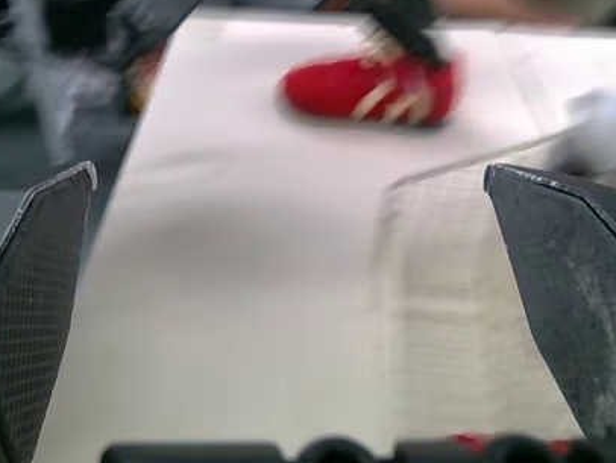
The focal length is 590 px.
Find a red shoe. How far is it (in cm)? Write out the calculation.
Pixel: (389, 87)
Edge pixels: (284, 80), (458, 90)
Span in the image = √((458 - 284)² + (90 - 80)²) = 174 px
Real span ≈ 14.7 cm
Depth = focal length × real span / span in the image = 590 × 14.7 / 174 = 49.8 cm
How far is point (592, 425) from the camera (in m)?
0.073
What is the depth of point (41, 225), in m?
0.079
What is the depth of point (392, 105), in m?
0.497
